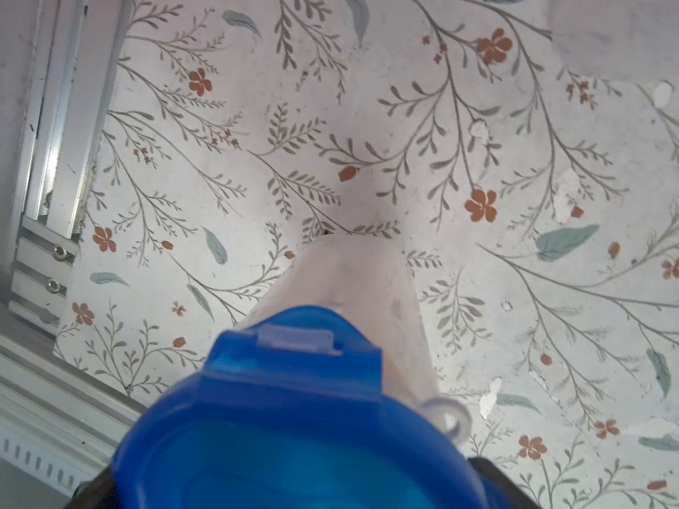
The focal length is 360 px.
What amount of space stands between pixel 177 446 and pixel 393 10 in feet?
0.69

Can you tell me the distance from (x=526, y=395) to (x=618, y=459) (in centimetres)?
7.2

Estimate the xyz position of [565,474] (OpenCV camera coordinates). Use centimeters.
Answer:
(15.2, 14.0, 24.7)

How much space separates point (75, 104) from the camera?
0.23 m

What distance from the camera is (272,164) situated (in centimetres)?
22.0

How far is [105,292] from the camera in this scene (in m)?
0.26

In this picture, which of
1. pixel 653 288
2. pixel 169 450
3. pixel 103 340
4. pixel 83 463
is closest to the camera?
pixel 169 450

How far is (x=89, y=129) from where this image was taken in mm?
230

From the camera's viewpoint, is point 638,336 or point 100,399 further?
point 100,399

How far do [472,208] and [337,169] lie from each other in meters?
0.08

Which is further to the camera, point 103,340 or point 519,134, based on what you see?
point 103,340

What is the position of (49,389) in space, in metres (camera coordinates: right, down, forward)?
(-0.258, 0.112, 0.288)

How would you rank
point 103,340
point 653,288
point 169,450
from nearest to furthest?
point 169,450 < point 653,288 < point 103,340

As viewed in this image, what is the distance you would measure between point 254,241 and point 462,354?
15.3 centimetres

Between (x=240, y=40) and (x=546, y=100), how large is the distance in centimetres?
16.7

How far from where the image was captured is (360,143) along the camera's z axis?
212 mm

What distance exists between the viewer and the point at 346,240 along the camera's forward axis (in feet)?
0.72

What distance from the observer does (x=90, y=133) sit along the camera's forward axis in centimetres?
23.0

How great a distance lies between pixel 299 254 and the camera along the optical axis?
0.23 meters

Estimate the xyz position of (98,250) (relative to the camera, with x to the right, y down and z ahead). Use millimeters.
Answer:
(-177, -3, 248)

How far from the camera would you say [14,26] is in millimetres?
230

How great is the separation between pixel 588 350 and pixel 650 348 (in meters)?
0.03

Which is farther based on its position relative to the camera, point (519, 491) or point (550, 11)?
point (550, 11)
